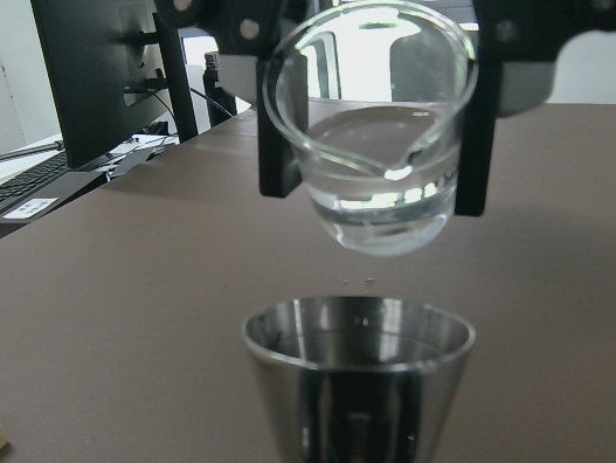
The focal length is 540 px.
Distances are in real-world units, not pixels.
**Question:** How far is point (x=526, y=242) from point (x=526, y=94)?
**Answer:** ~18.9 inches

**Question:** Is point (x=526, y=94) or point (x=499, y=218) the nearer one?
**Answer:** point (x=526, y=94)

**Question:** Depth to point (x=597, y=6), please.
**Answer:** ~4.6 inches

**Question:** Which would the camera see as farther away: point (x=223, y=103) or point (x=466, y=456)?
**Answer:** point (x=223, y=103)

